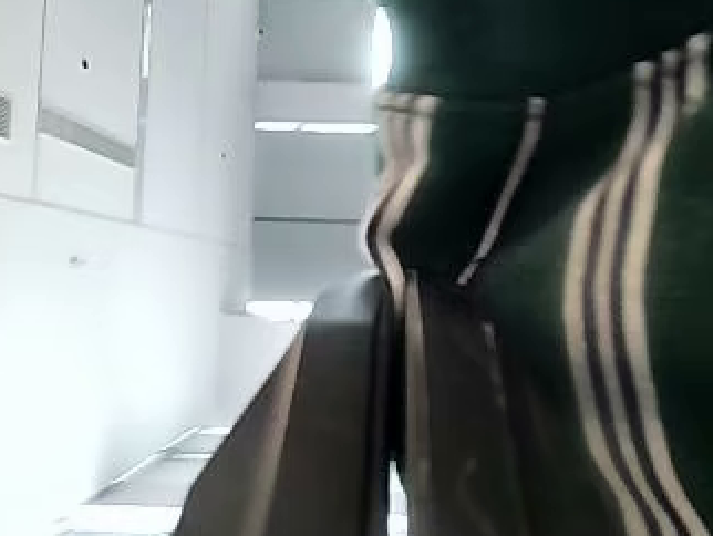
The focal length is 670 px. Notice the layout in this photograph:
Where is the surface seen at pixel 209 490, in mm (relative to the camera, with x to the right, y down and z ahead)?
(-14, 21, 64)

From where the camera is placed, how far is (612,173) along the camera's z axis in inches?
3.56

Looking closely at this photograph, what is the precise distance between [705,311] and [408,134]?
1.79 inches

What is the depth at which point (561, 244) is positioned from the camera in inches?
3.55

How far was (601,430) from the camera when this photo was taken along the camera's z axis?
0.302 feet

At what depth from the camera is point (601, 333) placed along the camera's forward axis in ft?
0.289

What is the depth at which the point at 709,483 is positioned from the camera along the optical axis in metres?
0.087

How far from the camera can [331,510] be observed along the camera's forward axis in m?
0.062

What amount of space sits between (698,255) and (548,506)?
1.58 inches

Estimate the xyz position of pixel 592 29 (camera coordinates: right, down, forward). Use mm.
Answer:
(32, -33, 89)

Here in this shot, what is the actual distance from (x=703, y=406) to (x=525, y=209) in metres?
0.034

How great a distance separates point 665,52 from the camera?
0.088m

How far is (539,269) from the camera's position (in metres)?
0.091

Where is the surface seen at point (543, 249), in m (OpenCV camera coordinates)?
(0.026, -0.003, 0.092)

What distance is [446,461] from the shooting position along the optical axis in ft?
0.205
